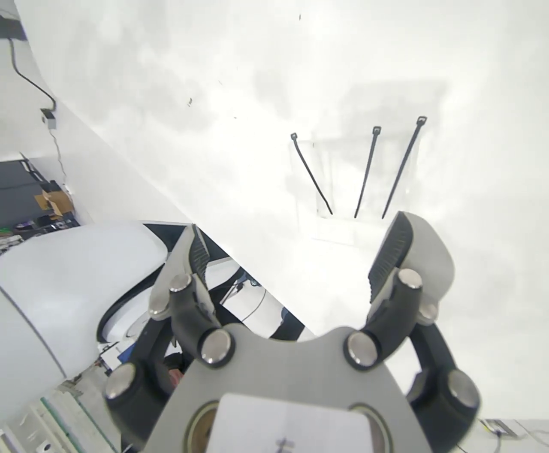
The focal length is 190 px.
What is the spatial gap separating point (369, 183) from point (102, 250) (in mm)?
467

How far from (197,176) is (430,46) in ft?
1.003

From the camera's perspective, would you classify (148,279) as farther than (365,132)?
Yes

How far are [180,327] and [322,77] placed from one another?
7.65 inches

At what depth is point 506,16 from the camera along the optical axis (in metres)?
0.106

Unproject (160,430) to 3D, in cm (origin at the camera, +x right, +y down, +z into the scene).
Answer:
(-3.1, 5.3, 4.6)

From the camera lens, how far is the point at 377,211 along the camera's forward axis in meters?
0.185

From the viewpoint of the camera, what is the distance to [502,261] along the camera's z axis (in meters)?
0.151

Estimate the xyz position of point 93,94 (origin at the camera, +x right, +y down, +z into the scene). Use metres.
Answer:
(-0.370, -0.220, 0.359)

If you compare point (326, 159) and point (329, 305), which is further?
point (329, 305)

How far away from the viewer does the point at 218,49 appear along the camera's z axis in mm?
201

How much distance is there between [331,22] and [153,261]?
472 millimetres

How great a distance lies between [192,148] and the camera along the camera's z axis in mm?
284

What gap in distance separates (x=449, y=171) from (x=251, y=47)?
207mm

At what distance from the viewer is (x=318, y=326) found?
11.75 inches

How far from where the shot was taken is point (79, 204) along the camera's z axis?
10.188 ft

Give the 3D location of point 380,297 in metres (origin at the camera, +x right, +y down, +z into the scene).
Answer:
(0.034, 0.033, 0.073)

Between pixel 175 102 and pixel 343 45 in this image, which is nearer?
pixel 343 45

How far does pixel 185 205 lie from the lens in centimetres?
35.9

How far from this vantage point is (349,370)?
5.5 cm

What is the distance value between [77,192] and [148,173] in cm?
393.8

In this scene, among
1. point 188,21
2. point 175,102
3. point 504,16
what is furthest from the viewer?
point 175,102

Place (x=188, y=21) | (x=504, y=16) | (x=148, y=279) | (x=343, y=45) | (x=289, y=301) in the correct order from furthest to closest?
(x=148, y=279) > (x=289, y=301) > (x=188, y=21) > (x=343, y=45) > (x=504, y=16)
